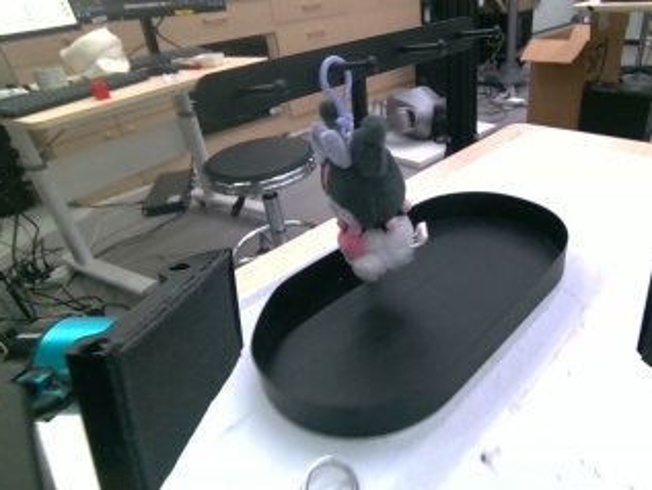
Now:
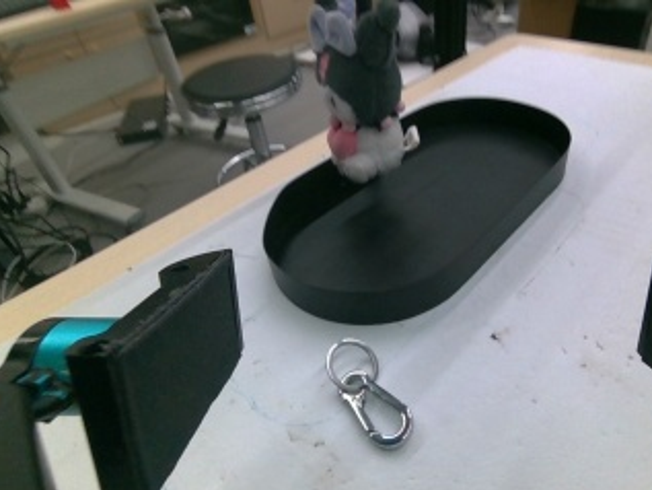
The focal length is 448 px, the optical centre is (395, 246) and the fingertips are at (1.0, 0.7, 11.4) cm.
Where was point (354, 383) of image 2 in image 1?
out of view
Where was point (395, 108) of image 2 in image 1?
[400, 208]
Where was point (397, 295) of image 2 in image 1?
[384, 408]
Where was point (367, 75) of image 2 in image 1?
[363, 184]
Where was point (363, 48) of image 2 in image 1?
[356, 162]
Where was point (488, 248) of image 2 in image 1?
[483, 353]
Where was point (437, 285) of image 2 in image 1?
[426, 396]
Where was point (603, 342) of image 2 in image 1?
[602, 470]
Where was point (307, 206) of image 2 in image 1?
[301, 305]
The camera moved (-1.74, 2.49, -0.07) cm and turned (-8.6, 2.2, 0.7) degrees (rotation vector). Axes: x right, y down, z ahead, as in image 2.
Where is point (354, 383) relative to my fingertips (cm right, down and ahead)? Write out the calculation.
In image 1: out of view, so can't triangulate
Estimated depth ≈ 24.3 cm
Right of the camera = (x - centre x) · depth / focal length = (354 - 395) · 24.3 / 448 = -2.2 cm
Down from the camera = (y - centre y) · depth / focal length = (383 - 246) · 24.3 / 448 = 7.4 cm
From the fingertips = (right, down, depth) - fingertips = (-2.2, 7.4, 24.3) - (1.0, 0.7, 11.4) = (-3.2, 6.7, 12.9) cm
Is that point where the fingertips would close? no
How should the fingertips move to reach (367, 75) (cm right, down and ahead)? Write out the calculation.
In image 1: (363, 184)
Lens distortion: small
Without the rotation = (363, 184) rotated by (8.6, -2.2, -0.7) degrees = (343, 114)
Shift in y = 114 - 75 = 39 px
Pixels from centre = 114 - 246 = -132 px
Depth = (focal length · move down - pixels from centre · move ahead) / shift = (448 · 2.49 - (-132) · (-0.07)) / 39 = (1115.52 - 9.24) / 39 = 1106.28 / 39 = 28.4 cm
Right of the camera = (x - centre x) · depth / focal length = (367 - 395) · 28.4 / 448 = -1.8 cm
Down from the camera = (y - centre y) · depth / focal length = (75 - 246) · 28.4 / 448 = -10.8 cm
From the fingertips = (right, down, depth) - fingertips = (-1.8, -10.8, 28.4) - (1.0, 0.7, 11.4) = (-2.8, -11.5, 17.0) cm
Is that point where the fingertips would close? no
